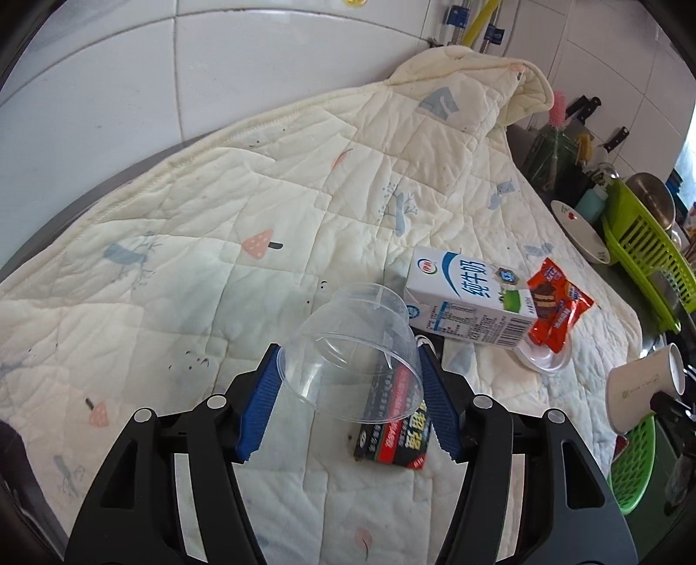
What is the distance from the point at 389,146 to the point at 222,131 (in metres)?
0.18

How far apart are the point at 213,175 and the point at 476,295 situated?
0.21m

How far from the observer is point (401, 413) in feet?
0.38

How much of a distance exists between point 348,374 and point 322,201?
0.17m

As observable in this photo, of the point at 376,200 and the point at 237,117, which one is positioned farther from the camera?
the point at 376,200

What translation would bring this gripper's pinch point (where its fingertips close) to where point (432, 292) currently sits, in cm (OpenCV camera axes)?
(5.8, -2.6, 5.2)

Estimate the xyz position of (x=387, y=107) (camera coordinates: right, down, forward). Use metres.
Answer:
(0.041, -0.192, 0.251)

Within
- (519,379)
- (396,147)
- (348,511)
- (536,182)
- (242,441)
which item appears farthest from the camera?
(536,182)

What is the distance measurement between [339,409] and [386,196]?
0.22 metres

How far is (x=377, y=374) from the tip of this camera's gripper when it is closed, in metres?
0.02

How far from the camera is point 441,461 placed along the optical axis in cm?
15.5

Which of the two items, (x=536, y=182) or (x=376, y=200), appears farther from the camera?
(x=536, y=182)

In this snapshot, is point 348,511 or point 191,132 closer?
point 348,511

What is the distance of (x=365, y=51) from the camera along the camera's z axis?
0.724ft

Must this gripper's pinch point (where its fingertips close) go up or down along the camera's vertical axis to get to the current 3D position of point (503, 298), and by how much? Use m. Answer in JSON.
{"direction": "up", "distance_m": 0.021}

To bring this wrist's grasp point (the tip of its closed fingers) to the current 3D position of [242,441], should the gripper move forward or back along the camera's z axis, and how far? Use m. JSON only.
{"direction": "back", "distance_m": 0.070}

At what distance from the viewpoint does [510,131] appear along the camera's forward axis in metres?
0.48

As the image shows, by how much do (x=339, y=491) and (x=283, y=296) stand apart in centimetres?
15.5

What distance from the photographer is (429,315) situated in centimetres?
19.6

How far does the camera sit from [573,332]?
0.821 ft

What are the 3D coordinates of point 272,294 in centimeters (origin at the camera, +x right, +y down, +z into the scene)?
(-6.3, 1.1, 21.2)

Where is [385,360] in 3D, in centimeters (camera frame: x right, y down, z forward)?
(2.0, 4.5, 14.5)

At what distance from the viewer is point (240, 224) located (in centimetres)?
20.7

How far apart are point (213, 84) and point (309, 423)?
10.23 inches

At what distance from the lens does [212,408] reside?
0.07 meters

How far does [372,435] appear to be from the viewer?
0.476ft

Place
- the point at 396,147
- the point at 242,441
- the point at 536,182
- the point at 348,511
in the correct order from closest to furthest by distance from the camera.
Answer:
the point at 242,441
the point at 348,511
the point at 396,147
the point at 536,182
